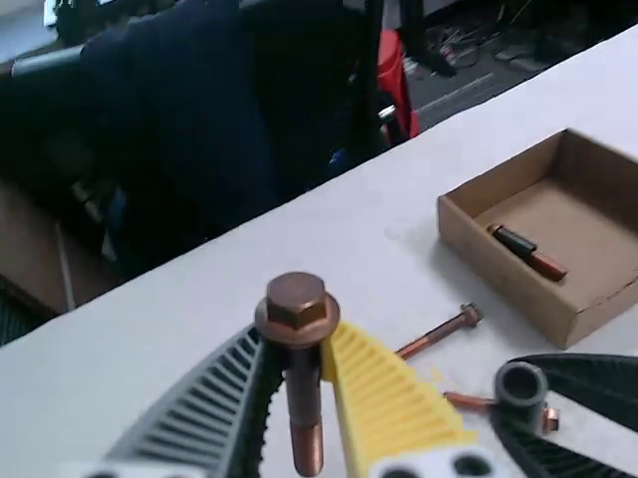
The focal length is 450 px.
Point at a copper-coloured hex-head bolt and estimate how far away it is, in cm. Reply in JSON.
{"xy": [297, 314], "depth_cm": 11.0}
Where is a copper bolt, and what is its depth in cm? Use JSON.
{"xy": [471, 316], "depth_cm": 35.4}
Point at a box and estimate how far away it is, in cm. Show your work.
Pixel: (565, 193)
Edge pixels: (514, 156), (606, 322)
Apparent size = √((606 − 514)² + (322 − 156)²) = 190 px
Actual size ≈ 16.6 cm
Distance = focal length × actual size / apparent size = 450 × 16.6 / 190 = 39.3 cm
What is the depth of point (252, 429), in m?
0.089
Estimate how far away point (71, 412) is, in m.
0.392
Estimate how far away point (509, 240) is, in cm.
38.8
